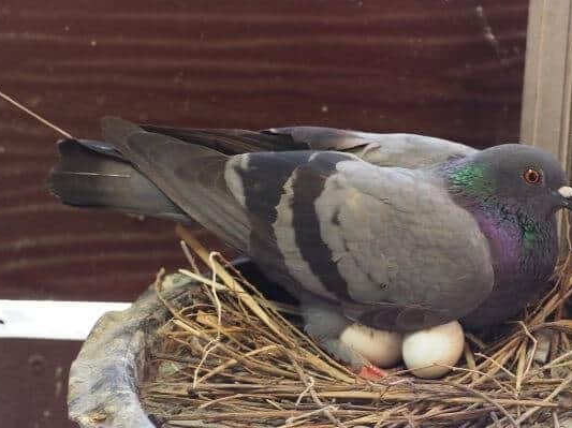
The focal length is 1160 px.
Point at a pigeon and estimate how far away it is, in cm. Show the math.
Position in the image: (345, 216)
Edges: (57, 164), (555, 254)
Size in pixels = sqrt((555 - 57)**2 + (254 - 164)**2) = 506 px
Physical size ~ 29.3 cm
Depth = focal length * physical size / size in pixels = 1160 * 29.3 / 506 = 67.2 cm
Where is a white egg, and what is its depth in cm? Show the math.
Position in the image: (375, 344)
Edges: (342, 331), (401, 355)
Size in pixels = sqrt((401 - 342)**2 + (355 - 331)**2) = 64 px
Physical size ~ 3.8 cm
Depth = focal length * physical size / size in pixels = 1160 * 3.8 / 64 = 68.9 cm
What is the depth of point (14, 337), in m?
0.88
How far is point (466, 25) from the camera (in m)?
0.82
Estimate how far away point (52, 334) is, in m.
0.88
